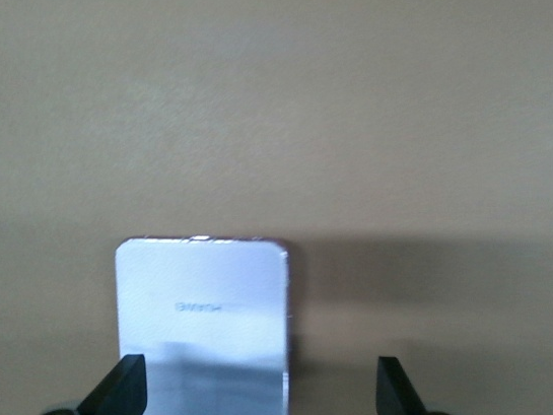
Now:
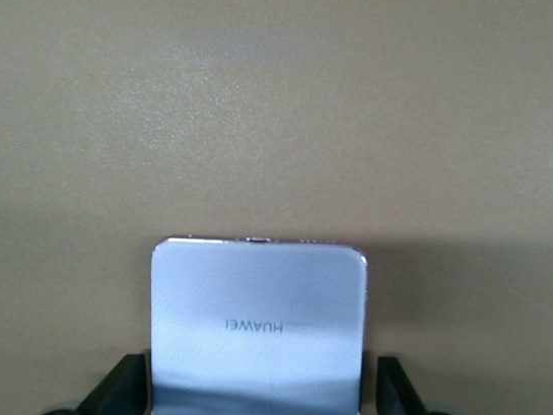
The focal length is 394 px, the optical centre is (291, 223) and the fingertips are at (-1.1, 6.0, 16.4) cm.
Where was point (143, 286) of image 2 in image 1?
[113, 278]
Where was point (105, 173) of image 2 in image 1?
[79, 185]
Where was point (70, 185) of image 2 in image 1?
[50, 198]
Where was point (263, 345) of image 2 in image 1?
[206, 322]
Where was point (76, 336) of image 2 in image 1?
[60, 321]
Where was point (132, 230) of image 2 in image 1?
[102, 233]
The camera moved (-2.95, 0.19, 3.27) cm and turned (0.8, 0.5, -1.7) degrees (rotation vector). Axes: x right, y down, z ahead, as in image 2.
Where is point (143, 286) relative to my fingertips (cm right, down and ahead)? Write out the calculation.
Same point in image 1: (113, 278)
Lens distortion: small
With the camera's turn undone = (113, 278) rotated by (-0.8, -0.5, 1.7) degrees = (107, 278)
Shift in x = 107 - 143 = -36 px
Pixels from centre = 107 - 291 = -184 px
Depth = (focal length * move right - pixels from centre * move ahead) / shift = (394 * (-2.95) - (-184) * 3.27) / (-36) = (-1162.3 - (-601.68)) / (-36) = -560.62 / (-36) = 15.6 cm
Right of the camera = (x - centre x) * depth / focal length = (143 - 291) * 15.6 / 394 = -5.9 cm
Down from the camera = (y - centre y) * depth / focal length = (286 - 223) * 15.6 / 394 = 2.5 cm
Offset = (right, down, depth) - fingertips = (-5.9, 2.5, 15.6) - (-1.1, 6.0, 16.4) = (-4.8, -3.5, -0.8) cm
Is that point where the fingertips would close? no
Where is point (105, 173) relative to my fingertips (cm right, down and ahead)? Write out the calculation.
Same point in image 1: (79, 185)
Lens distortion: small
With the camera's turn undone = (79, 185) rotated by (-0.8, -0.5, 1.7) degrees = (76, 184)
Shift in x = 76 - 105 = -29 px
Pixels from centre = 76 - 291 = -215 px
Depth = (focal length * move right - pixels from centre * move ahead) / shift = (394 * (-2.95) - (-215) * 3.27) / (-29) = (-1162.3 - (-703.05)) / (-29) = -459.25 / (-29) = 15.8 cm
Right of the camera = (x - centre x) * depth / focal length = (105 - 291) * 15.8 / 394 = -7.5 cm
Down from the camera = (y - centre y) * depth / focal length = (173 - 223) * 15.8 / 394 = -2.0 cm
Offset = (right, down, depth) - fingertips = (-7.5, -2.0, 15.8) - (-1.1, 6.0, 16.4) = (-6.4, -8.0, -0.6) cm
Is that point where the fingertips would close? no
